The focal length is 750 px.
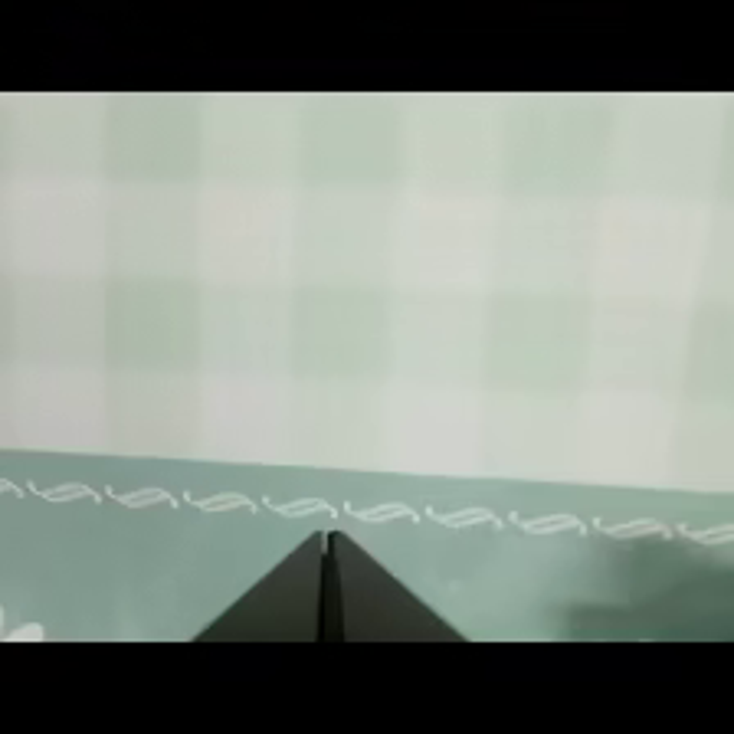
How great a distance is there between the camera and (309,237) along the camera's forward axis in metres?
0.33

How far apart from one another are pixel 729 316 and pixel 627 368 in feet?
0.15

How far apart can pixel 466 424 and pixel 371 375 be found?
0.158ft

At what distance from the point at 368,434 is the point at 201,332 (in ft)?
0.29

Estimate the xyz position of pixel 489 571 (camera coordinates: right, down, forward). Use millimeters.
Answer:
(80, 77, 353)

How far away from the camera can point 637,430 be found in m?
0.33

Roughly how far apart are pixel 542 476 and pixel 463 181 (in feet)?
0.44

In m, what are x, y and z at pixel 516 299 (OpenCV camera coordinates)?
(0.085, -0.047, 0.325)

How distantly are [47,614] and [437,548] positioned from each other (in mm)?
196

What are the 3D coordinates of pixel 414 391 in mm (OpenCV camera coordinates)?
(43, -7, 336)

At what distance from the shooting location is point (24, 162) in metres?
0.33

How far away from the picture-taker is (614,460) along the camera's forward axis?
0.34m

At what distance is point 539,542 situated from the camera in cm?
34.8

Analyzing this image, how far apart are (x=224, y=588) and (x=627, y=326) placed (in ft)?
0.72

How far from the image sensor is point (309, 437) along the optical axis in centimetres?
34.5

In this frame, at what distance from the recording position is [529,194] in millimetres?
316

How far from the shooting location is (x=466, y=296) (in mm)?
326

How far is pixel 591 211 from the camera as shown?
31.5 cm
